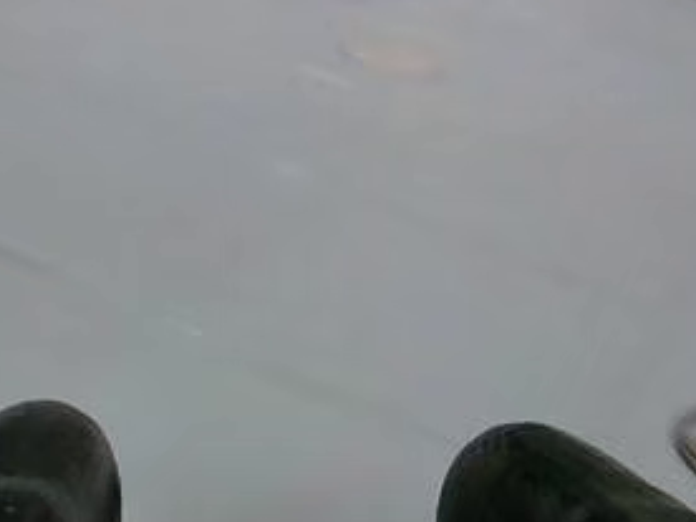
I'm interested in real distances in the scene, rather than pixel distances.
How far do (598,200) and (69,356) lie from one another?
0.243m

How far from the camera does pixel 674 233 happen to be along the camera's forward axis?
396 mm

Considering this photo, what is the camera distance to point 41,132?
33.5 centimetres

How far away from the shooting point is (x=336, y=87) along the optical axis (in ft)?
1.487

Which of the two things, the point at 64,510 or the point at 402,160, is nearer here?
the point at 64,510

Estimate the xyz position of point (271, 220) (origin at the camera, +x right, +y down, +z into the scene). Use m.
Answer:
(-0.024, -0.012, 0.319)

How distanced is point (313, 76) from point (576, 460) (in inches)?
14.98

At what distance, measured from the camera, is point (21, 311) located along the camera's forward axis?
9.46 inches

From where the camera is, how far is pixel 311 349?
0.261 metres

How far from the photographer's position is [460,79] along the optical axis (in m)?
0.509

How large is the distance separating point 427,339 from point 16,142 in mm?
148

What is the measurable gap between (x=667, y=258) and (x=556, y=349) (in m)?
0.100

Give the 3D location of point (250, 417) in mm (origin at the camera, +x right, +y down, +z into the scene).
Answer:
(-22, 36, 229)

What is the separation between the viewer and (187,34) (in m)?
0.467

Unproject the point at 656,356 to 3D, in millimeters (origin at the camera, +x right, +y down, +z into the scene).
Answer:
(88, 28, 305)

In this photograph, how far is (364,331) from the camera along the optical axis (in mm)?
275

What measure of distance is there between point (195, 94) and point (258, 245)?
0.120 meters

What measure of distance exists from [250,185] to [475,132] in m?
0.135

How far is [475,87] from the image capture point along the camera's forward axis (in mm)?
503
